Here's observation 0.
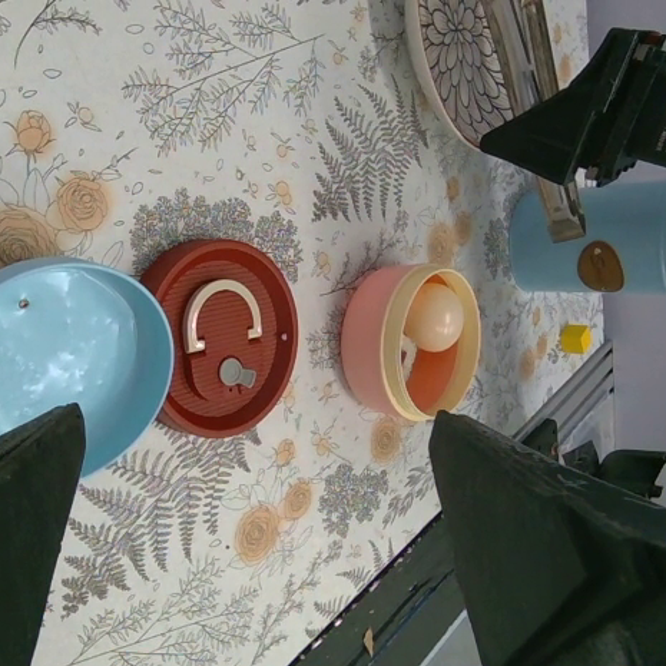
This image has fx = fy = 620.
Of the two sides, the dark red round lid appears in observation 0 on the left.
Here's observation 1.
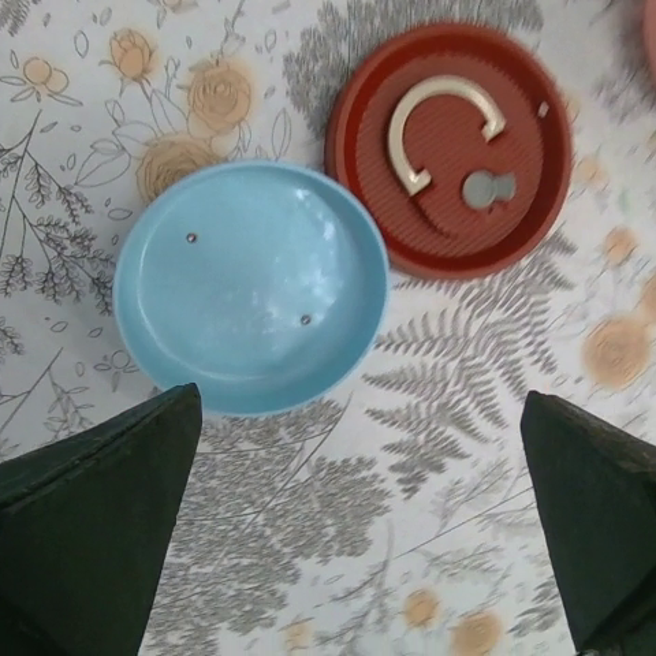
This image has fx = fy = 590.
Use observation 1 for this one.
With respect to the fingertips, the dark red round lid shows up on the right side of the frame.
